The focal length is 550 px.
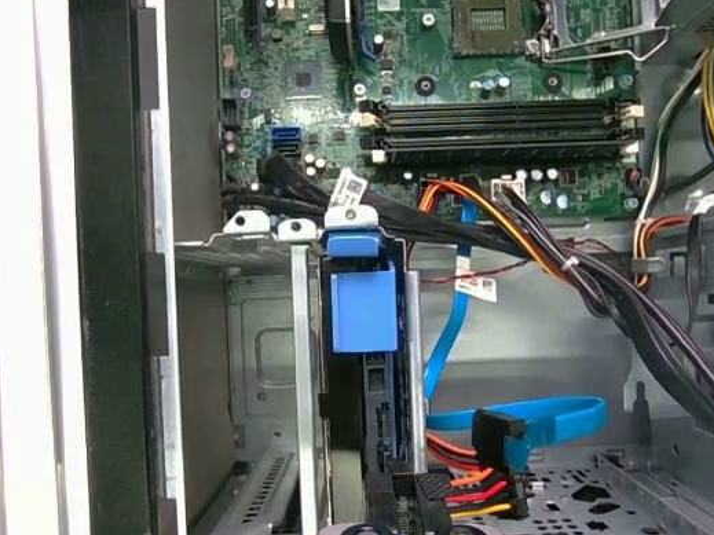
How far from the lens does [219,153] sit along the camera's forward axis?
317 mm

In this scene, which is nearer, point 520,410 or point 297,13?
point 520,410

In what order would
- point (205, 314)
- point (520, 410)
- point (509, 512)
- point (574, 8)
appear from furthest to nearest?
point (574, 8) → point (205, 314) → point (520, 410) → point (509, 512)

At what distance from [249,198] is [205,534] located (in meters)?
0.156

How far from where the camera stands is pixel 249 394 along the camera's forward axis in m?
0.330

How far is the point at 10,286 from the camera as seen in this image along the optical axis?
0.340m

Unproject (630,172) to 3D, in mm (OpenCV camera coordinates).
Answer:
(159, -55, 314)

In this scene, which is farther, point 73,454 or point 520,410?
point 73,454

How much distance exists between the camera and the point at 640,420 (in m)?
0.326

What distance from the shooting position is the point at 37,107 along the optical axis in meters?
0.344

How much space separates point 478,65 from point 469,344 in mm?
167

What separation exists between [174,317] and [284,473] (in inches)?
5.76

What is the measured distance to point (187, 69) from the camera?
259 mm

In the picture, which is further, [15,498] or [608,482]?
[15,498]

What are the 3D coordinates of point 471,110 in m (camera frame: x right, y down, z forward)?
(0.066, -0.090, 0.316)

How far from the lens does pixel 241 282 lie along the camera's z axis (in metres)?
0.332

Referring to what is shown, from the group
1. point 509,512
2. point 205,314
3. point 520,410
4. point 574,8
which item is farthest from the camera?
point 574,8

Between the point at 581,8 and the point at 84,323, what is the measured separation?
0.315 meters

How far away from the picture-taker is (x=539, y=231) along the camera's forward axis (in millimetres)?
266

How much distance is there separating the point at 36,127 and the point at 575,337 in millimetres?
359

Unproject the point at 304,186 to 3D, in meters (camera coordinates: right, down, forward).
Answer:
(-0.025, -0.038, 0.261)

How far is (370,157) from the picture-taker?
320 mm

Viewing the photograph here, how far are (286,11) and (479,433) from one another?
254mm
